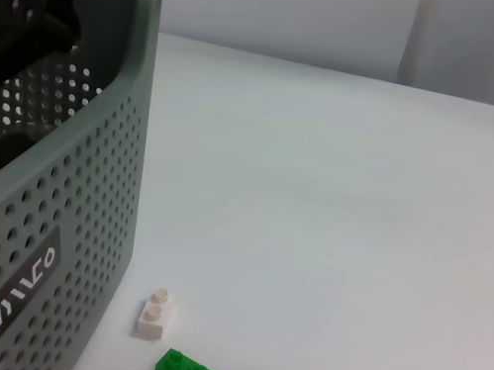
Work out how long the white block @ (157, 313) is. (in centimetres)
3.2
How far off is the white block @ (157, 313) from the grey basket @ (2, 273), in centimetres?
16.1
